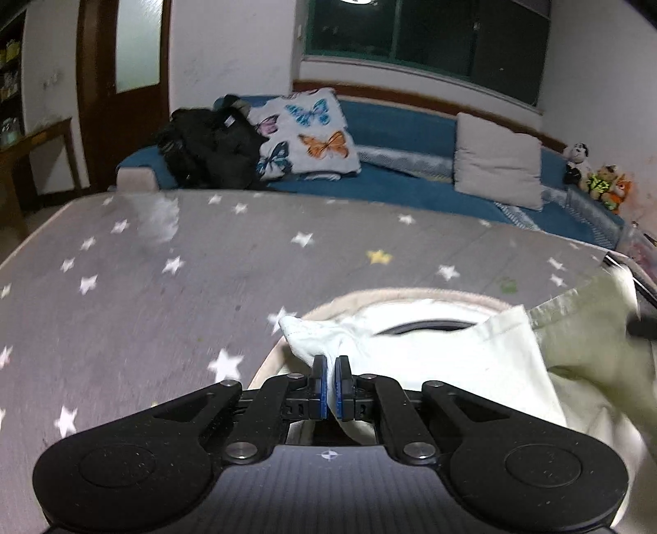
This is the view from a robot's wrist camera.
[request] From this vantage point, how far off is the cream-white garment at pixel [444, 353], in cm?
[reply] 20.1 cm
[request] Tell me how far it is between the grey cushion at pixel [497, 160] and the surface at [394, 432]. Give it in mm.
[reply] 1769 mm
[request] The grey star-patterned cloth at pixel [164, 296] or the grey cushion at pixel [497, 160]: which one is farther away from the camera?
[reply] the grey cushion
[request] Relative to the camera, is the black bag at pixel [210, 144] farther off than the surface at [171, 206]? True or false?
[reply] true
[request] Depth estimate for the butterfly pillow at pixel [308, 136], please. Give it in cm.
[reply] 127.7 cm
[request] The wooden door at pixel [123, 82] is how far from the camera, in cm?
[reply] 150.3 cm
